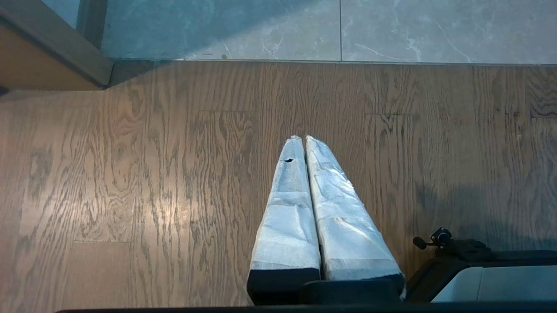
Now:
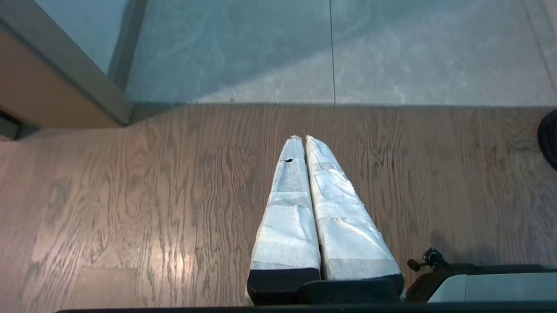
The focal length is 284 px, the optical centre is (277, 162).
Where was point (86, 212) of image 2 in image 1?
[72, 184]
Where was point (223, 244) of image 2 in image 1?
[219, 217]
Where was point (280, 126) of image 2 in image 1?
[279, 87]
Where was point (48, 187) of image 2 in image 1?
[26, 157]
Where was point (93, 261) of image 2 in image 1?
[84, 235]
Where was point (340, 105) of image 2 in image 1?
[347, 62]
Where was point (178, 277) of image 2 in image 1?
[174, 251]
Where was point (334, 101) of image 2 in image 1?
[340, 57]
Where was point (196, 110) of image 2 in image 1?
[183, 69]
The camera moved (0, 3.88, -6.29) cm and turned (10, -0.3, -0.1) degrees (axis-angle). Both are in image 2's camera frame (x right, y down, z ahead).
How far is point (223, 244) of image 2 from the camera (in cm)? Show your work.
Match in image 1: (219, 217)
Lens distortion: small
With the camera's turn undone = (219, 217) rotated by (-10, 0.3, 0.1) degrees = (217, 271)
Disparity in y = 271 - 244 = 27 px
Pixels from centre = 271 - 162 = 109 px
Depth = (focal length * move down - pixels from centre * move ahead) / disparity = (284 * 3.88 - 109 * (-6.29)) / 27 = (1101.92 - (-685.61)) / 27 = 1787.53 / 27 = 66.2 cm
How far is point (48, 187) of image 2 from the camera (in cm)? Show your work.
Match in image 1: (26, 157)
Lens distortion: small
With the camera's turn undone = (26, 157) rotated by (-10, 0.3, 0.1) degrees = (26, 206)
Disparity in x = 26 - 48 = -22 px
Pixels from centre = 26 - 277 = -251 px
Depth = (focal length * move right - pixels from centre * move ahead) / disparity = (284 * 0 - (-251) * (-6.29)) / (-22) = (0 - 1578.79) / (-22) = -1578.79 / (-22) = 71.8 cm
